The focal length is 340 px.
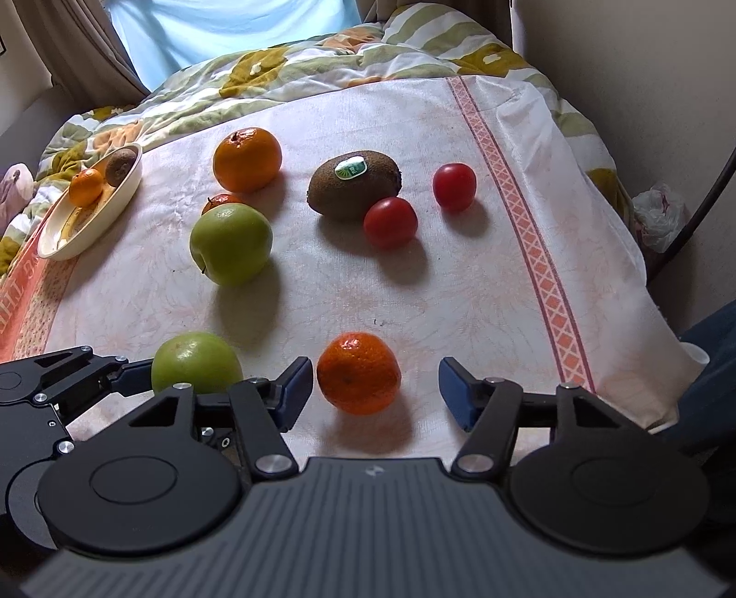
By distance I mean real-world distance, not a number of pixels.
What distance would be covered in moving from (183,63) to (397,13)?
1.06m

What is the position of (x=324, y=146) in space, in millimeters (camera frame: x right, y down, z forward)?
(-44, -127, 300)

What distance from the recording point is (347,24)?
1196 millimetres

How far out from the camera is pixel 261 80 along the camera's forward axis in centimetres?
82.0

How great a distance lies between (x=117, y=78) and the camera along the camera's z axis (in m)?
1.07

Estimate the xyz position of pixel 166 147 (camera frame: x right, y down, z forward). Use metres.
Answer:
(-0.288, -0.190, 0.390)

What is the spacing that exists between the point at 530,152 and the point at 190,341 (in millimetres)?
260

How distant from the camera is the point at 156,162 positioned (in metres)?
0.37

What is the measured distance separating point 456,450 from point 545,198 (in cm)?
17.3

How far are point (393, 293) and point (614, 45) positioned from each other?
874mm

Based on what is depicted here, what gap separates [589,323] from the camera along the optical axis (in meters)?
0.16

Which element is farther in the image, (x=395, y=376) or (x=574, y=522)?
(x=395, y=376)

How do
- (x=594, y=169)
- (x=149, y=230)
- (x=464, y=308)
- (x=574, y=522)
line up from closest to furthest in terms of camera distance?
(x=574, y=522)
(x=464, y=308)
(x=149, y=230)
(x=594, y=169)

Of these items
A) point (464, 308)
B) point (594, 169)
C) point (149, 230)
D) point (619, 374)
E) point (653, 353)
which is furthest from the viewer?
point (594, 169)

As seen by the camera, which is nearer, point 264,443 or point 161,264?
point 264,443

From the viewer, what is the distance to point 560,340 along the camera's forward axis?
0.538 feet

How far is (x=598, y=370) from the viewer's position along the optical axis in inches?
5.60

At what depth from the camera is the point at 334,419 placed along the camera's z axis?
0.536 feet

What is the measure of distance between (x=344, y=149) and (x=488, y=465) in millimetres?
285

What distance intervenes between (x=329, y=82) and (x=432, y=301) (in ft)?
2.49

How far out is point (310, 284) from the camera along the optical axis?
0.701 ft

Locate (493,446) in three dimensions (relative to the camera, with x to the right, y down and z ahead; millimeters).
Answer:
(25, 34, 62)
